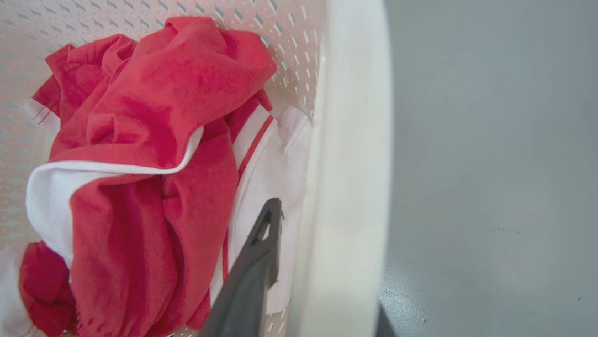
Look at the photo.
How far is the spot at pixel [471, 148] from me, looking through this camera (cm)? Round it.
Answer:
17 centimeters
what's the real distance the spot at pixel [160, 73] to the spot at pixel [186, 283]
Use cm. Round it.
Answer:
9 centimeters
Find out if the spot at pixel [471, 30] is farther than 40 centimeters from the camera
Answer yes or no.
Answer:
No
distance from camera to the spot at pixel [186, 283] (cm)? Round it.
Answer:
12 centimeters
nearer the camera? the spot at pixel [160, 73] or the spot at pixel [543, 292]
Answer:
The spot at pixel [160, 73]
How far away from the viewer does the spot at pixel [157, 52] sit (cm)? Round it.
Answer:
10 centimeters
